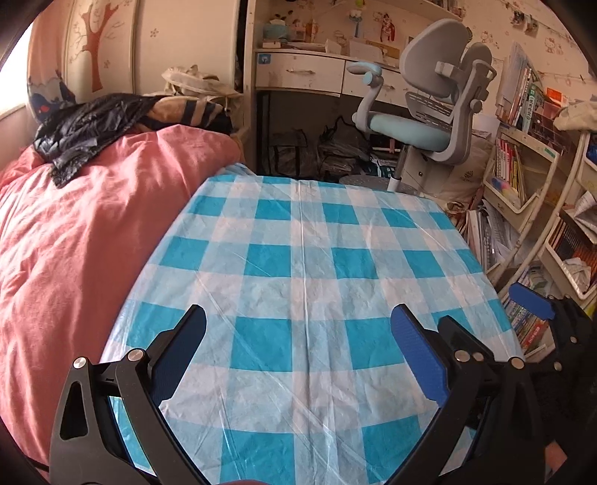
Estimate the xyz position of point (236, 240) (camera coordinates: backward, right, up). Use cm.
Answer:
(-30.5, -8.2, 0.3)

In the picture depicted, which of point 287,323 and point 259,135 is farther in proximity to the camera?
point 259,135

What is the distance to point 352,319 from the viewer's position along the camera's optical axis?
8.86 inches

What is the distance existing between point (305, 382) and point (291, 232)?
20.5 cm

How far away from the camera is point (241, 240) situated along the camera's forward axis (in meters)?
0.306

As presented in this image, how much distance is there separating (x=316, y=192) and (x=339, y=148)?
112.0cm

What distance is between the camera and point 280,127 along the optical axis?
58.85 inches

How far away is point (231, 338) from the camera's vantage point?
19.6 cm

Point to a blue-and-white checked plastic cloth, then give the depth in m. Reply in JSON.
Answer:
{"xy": [299, 261], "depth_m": 0.285}

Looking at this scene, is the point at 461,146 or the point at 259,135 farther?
the point at 259,135

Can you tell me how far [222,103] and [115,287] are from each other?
846 millimetres

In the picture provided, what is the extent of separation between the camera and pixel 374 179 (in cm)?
114.0

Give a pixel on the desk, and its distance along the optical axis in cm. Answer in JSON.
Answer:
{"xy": [299, 71], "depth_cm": 85.5}

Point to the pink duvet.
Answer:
[75,243]

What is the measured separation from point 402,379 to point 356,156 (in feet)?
4.749

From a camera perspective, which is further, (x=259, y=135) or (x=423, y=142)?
(x=259, y=135)

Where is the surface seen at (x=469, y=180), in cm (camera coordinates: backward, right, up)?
(-75.8, 74.3, 26.6)

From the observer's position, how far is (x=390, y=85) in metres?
0.877

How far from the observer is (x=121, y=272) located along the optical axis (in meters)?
0.221

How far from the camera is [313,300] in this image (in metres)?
0.242

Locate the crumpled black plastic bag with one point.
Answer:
(86, 131)
